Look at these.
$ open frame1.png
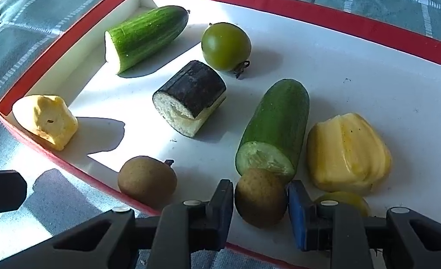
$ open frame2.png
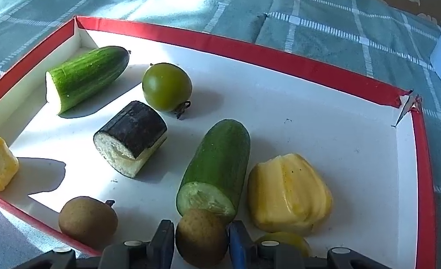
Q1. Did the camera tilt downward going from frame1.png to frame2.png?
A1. no

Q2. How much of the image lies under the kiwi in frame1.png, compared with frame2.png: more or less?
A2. more

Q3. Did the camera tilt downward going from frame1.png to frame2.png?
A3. no

